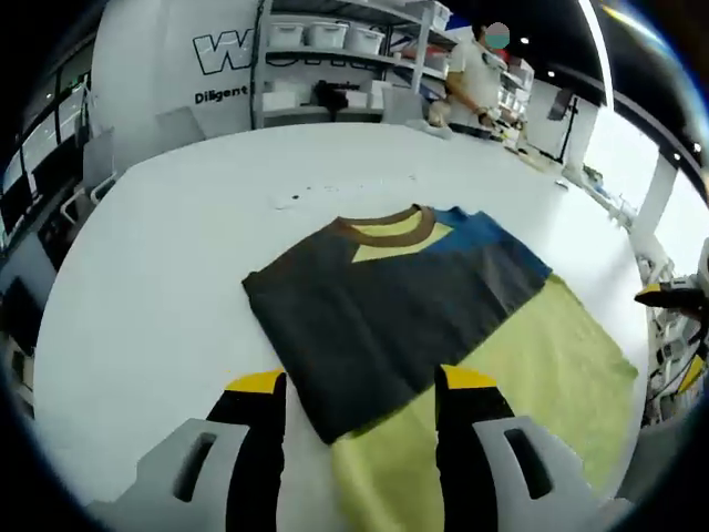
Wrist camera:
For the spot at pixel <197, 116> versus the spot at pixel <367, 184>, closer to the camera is the spot at pixel <367, 184>.
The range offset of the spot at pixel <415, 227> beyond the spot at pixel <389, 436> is 16 centimeters.
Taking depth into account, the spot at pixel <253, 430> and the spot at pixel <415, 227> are 26 centimeters apart.
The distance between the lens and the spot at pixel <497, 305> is 20 centimeters.
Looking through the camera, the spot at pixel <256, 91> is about 129 centimeters away.
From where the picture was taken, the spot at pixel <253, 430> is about 6 centimeters away.
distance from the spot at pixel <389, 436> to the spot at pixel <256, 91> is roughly 201 centimeters
